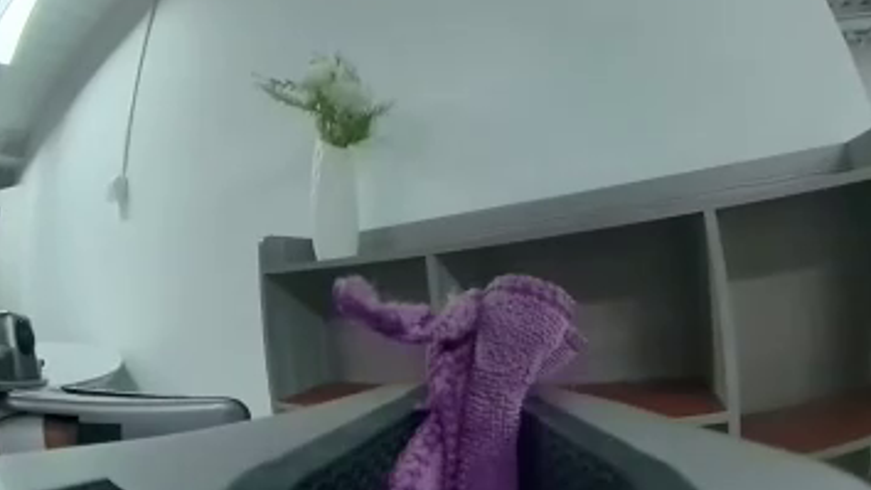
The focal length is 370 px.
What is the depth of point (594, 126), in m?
0.528
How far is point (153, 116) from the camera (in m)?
1.012
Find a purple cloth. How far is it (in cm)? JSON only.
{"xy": [505, 336], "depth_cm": 8.6}
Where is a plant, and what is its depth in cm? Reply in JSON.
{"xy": [330, 89], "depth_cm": 53.2}
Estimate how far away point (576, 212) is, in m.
0.491
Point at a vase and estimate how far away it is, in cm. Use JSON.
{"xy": [335, 220], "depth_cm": 53.2}
